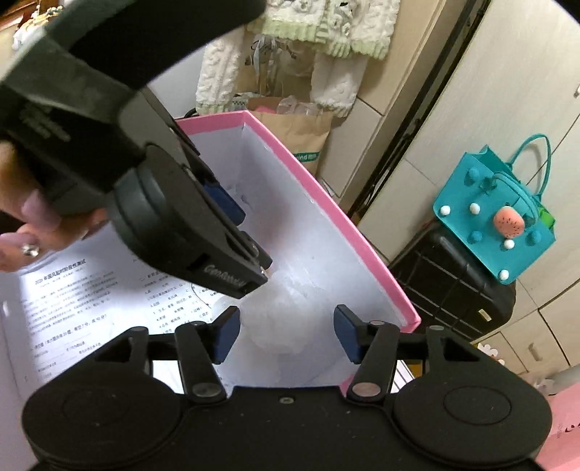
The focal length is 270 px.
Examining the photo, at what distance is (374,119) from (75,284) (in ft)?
3.263

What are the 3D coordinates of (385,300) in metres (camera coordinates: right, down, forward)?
(0.058, 0.029, 0.148)

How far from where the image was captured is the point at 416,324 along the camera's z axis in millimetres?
127

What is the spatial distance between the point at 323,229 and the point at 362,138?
3.019 ft

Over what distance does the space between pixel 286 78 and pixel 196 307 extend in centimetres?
112.7

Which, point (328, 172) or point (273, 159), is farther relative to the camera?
point (328, 172)

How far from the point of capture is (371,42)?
57.7 centimetres

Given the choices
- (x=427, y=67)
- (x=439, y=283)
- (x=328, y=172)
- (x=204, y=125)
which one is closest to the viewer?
(x=204, y=125)

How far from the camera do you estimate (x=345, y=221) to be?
0.159m

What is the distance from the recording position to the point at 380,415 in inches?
2.01

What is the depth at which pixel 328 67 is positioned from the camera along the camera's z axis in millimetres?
759

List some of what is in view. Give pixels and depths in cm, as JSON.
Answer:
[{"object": "printed paper", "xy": [91, 290], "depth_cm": 18.5}]

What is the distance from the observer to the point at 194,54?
3.115 ft

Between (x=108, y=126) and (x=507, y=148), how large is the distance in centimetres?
79.4

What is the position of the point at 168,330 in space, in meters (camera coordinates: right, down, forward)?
(-0.093, 0.062, 0.193)

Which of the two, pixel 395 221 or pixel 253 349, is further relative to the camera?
pixel 395 221

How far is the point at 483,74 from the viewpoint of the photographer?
0.435m

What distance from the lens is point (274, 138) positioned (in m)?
0.186
